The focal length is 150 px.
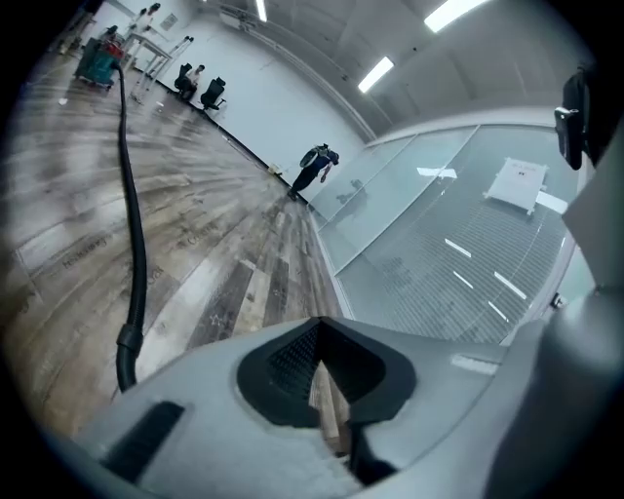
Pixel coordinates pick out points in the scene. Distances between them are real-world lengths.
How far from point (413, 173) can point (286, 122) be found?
146.65 inches

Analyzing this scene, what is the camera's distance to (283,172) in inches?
151.95

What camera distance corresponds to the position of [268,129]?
3262 mm

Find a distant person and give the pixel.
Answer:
(317, 165)

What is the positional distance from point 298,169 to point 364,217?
314.4 centimetres

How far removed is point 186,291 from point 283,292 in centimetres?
41.3

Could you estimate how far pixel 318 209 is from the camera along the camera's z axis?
314.9cm

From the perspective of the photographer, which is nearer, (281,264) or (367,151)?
(281,264)

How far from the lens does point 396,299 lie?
801 mm

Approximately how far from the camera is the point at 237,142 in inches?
128.96

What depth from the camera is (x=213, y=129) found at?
232.8 cm

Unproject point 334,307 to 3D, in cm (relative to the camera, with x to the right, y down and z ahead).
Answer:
(13.1, 40.0, 95.9)

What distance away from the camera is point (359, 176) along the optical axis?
2500 millimetres

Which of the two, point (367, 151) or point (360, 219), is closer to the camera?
point (360, 219)

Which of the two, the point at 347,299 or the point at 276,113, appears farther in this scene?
the point at 276,113

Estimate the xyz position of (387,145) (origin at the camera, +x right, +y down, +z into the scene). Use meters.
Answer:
(1.441, -2.066, 2.446)

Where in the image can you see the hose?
(132, 225)

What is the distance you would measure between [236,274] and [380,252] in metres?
1.014

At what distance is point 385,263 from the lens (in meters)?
1.025
